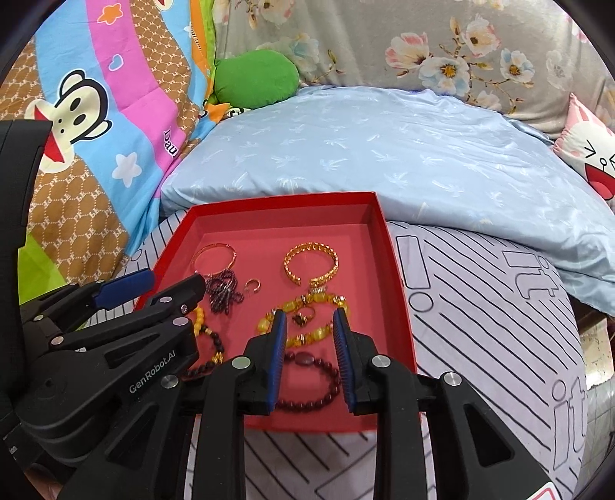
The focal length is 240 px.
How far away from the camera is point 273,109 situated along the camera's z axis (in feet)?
2.18

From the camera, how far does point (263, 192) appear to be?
323 mm

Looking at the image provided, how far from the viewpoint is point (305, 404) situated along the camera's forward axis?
159mm

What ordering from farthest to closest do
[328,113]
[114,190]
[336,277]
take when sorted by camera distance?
[328,113] > [114,190] > [336,277]

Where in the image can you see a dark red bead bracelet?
[311,381]

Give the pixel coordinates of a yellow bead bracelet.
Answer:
(308, 321)

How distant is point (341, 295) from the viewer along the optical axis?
0.750 feet

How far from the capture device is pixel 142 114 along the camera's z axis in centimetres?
32.2

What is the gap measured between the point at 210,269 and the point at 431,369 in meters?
0.26

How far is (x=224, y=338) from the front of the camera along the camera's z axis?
208 millimetres

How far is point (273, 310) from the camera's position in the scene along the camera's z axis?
0.22 m

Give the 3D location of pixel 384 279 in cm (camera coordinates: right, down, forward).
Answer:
(7.3, 2.0, 22.1)

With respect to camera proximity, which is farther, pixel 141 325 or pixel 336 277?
pixel 336 277

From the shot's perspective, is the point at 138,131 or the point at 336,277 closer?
the point at 336,277

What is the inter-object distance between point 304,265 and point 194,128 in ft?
1.66

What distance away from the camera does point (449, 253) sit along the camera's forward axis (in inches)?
9.70

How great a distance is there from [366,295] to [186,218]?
0.24 meters

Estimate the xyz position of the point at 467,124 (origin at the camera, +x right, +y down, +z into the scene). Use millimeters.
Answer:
(479, -405, 516)

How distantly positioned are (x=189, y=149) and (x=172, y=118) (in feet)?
0.31
